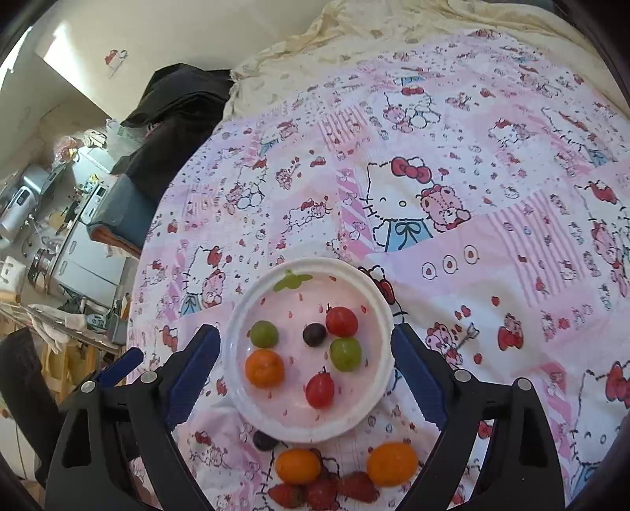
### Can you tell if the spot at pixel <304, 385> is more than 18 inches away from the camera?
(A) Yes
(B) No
(B)

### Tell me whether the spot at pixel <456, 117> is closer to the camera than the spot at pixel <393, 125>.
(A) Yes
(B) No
(A)

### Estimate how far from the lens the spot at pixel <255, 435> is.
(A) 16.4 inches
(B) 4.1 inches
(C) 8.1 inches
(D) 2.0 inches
(C)

